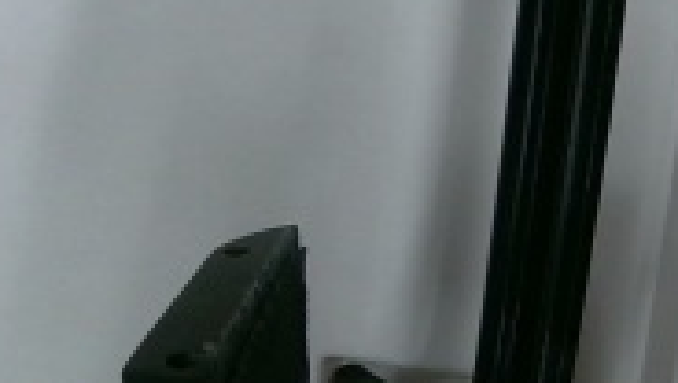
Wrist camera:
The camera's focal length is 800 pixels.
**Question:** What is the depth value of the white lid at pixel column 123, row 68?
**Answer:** 5.7 inches.

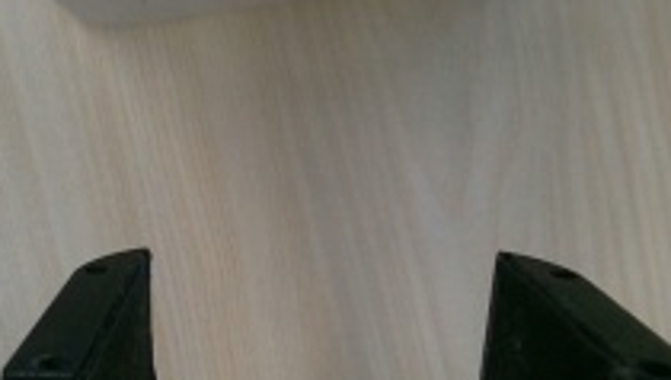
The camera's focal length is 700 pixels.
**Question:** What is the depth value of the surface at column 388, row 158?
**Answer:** 9.3 inches.

